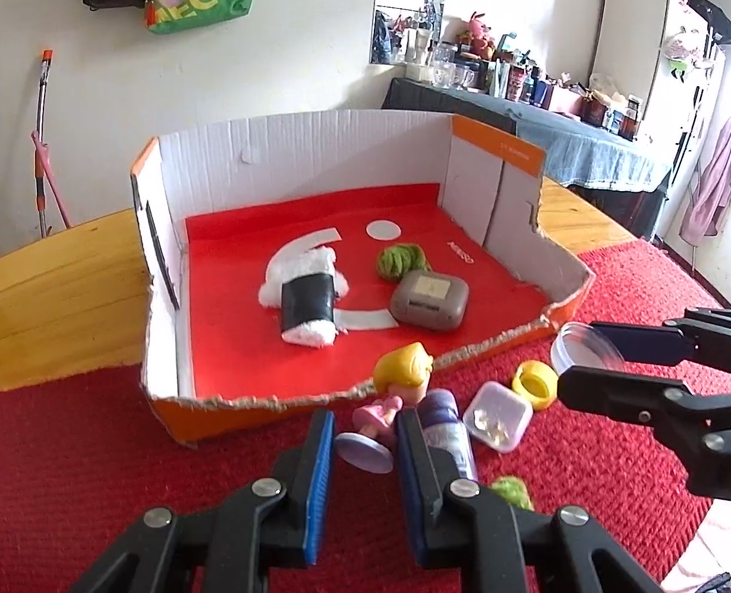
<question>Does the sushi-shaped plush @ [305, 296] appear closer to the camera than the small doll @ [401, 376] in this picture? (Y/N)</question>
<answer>N</answer>
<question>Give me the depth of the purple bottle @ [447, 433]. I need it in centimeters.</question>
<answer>15.6 centimeters</answer>
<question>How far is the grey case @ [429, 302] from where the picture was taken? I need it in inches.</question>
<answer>9.0 inches</answer>
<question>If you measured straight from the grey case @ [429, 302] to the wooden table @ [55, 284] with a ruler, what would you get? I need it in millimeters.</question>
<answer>351 millimeters</answer>
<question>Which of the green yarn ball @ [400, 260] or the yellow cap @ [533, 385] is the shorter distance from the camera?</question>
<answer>The yellow cap</answer>
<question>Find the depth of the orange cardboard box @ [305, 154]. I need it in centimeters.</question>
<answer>30.4 centimeters</answer>
